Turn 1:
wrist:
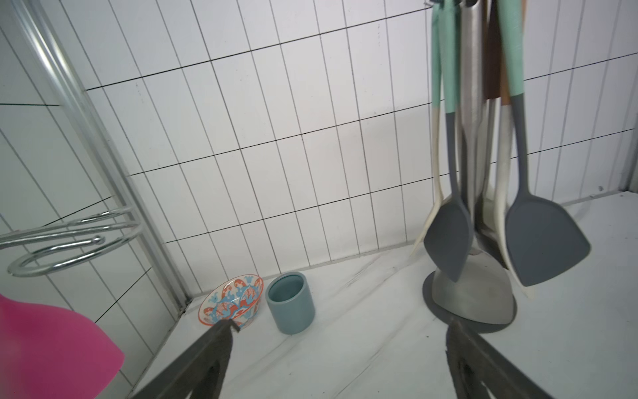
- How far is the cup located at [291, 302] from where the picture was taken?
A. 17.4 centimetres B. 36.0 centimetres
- B
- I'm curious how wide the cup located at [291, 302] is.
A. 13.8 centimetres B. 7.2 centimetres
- B
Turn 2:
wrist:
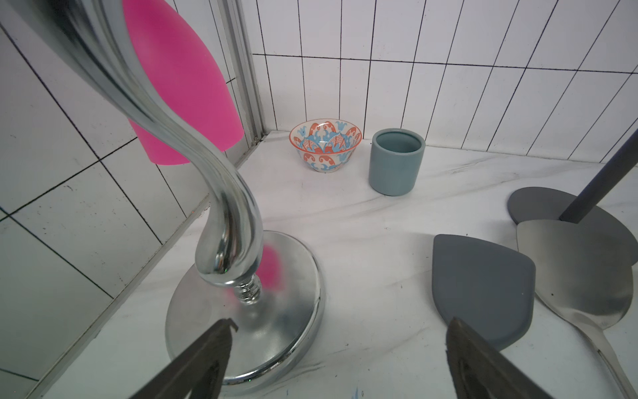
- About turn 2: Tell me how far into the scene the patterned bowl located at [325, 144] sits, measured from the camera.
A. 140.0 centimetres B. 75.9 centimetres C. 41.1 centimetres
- C
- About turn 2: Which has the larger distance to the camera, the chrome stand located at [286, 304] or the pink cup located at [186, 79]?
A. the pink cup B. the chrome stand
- B
